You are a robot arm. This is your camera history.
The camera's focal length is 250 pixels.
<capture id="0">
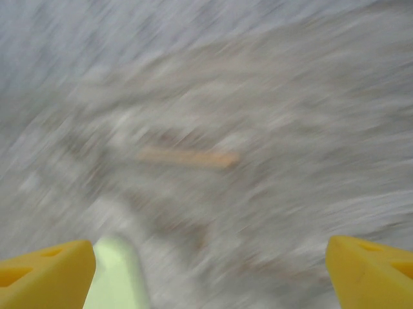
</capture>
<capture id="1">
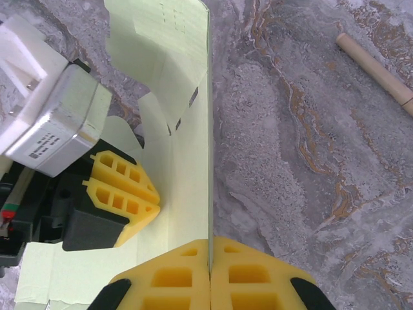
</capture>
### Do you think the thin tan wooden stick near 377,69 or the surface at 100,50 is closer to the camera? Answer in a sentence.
The thin tan wooden stick near 377,69 is nearer the lens.

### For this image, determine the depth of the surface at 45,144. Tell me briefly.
Somewhere near 10.8 cm.

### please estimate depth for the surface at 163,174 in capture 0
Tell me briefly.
32.5 cm or so.

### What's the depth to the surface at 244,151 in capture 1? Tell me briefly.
Close to 23.5 cm.

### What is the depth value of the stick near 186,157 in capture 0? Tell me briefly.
Somewhere near 32.9 cm.

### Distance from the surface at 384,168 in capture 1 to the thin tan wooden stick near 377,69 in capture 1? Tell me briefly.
About 8.2 cm apart.

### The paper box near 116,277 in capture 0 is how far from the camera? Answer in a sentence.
I'd estimate 26.9 cm.

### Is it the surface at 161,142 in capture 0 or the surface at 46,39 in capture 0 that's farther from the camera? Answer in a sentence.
I'd go with the surface at 46,39 in capture 0.

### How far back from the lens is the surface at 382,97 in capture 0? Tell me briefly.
About 29.9 cm from the camera.

